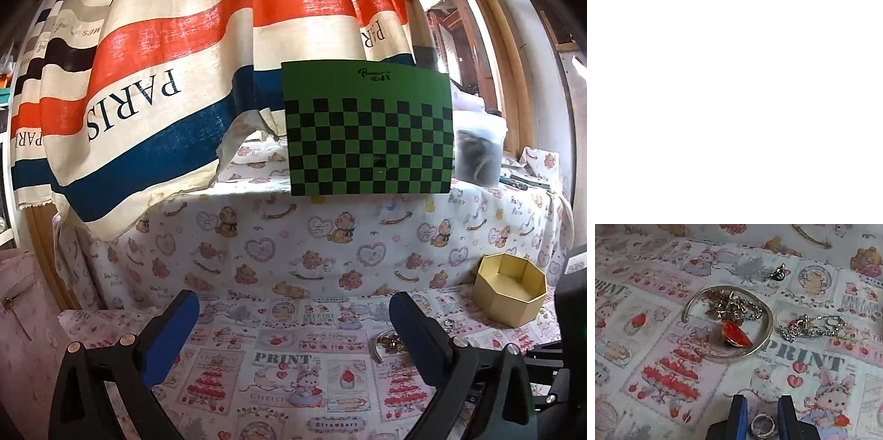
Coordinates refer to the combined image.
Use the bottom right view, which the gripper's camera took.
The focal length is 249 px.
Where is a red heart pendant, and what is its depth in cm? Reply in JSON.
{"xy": [736, 334], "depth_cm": 15.5}
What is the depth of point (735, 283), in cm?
19.7
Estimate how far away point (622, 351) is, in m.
0.150
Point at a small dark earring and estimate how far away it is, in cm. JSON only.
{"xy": [777, 274], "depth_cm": 20.1}
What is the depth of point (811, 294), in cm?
19.1
